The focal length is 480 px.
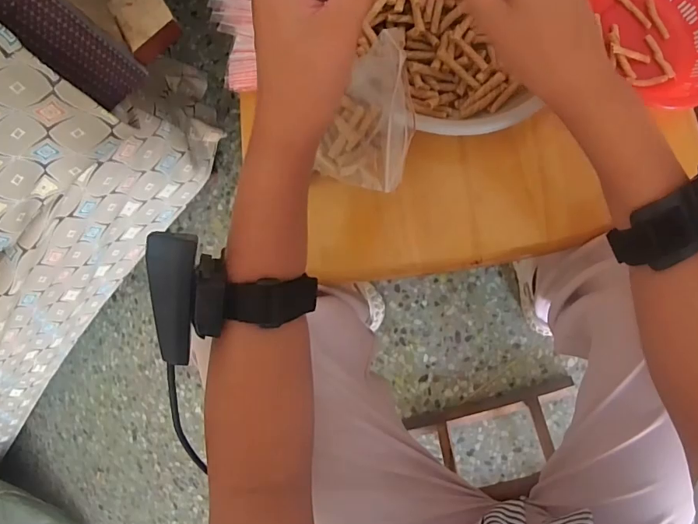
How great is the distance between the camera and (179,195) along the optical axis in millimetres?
790

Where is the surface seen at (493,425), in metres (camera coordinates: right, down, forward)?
(0.248, 0.301, 0.806)

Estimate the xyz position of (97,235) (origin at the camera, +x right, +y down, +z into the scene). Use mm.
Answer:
(-409, -31, 693)

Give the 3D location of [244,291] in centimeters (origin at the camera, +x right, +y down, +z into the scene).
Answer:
(-5.7, 1.7, 25.6)

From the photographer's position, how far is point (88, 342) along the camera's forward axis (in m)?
1.021

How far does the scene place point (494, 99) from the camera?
1.185 feet

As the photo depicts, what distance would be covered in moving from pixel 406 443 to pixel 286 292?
0.653 feet

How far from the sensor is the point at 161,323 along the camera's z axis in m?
0.254

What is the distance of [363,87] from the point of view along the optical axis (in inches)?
13.50

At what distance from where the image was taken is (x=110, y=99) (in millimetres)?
466

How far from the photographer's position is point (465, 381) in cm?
81.6

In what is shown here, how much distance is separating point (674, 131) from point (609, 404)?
253 mm

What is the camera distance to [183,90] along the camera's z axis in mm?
760

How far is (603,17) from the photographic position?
1.153ft
